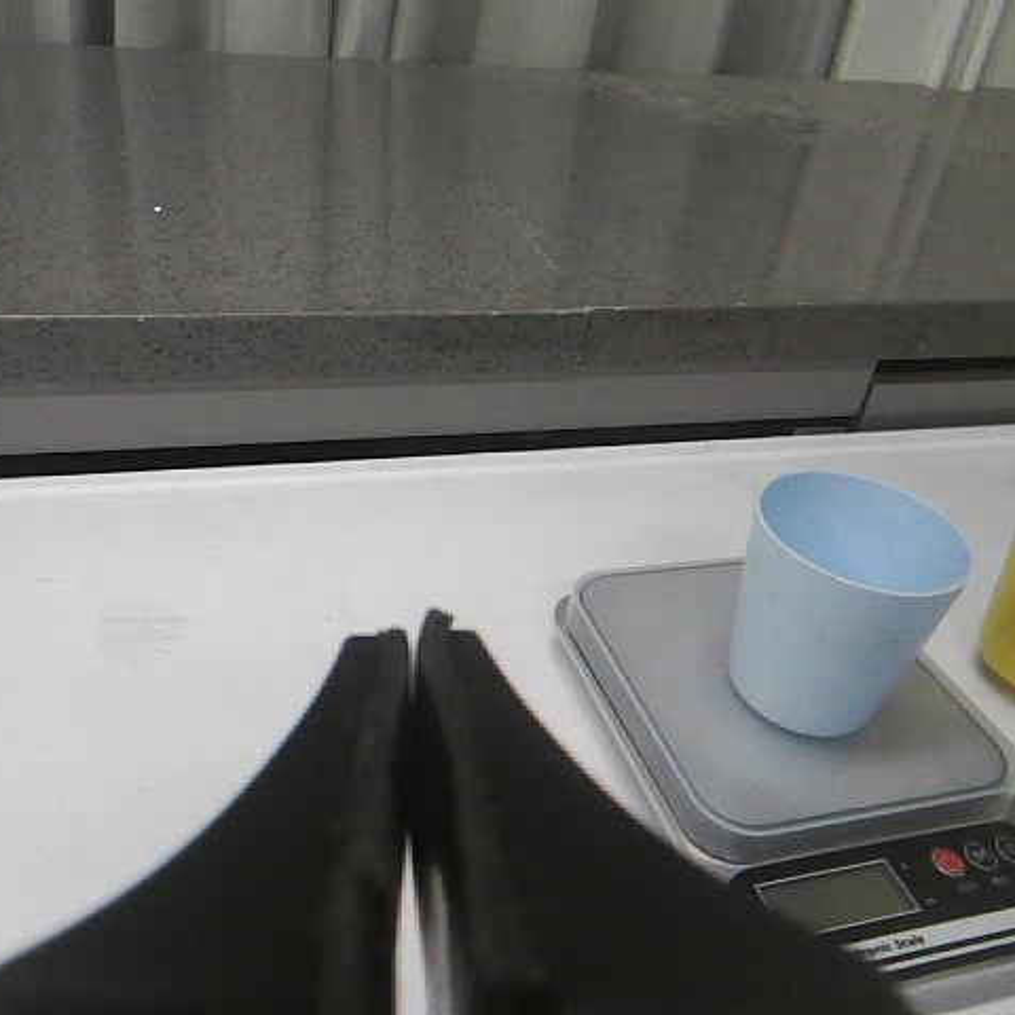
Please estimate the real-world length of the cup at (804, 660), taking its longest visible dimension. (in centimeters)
10.1cm.
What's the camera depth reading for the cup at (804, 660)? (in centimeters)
38.3cm.
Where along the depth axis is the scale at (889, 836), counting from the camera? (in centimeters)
38.5cm.
